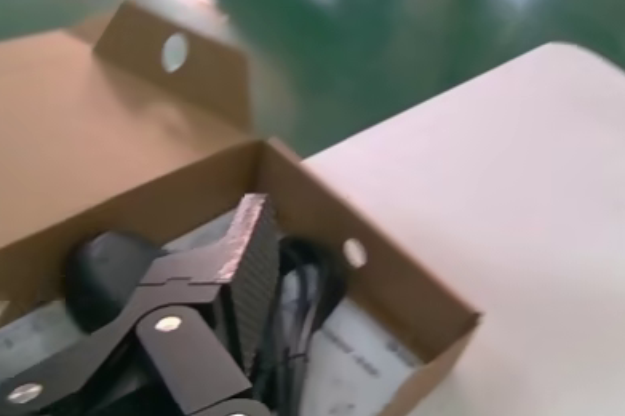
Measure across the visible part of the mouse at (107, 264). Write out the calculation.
Real size ≈ 4.9 cm
Edge pixels: (71, 311), (132, 233)
Size in the image = √((132 - 71)² + (311 - 233)²) = 99 px
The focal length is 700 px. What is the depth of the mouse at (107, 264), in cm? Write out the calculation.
Depth = focal length · real size / size in the image = 700 · 4.9 / 99 = 34.6 cm
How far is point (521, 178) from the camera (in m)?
0.566
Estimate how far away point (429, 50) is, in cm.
223.3
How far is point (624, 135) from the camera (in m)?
0.669
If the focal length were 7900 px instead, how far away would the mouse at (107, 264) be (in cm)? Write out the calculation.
Depth = focal length · real size / size in the image = 7900 · 4.9 / 99 = 391.0 cm
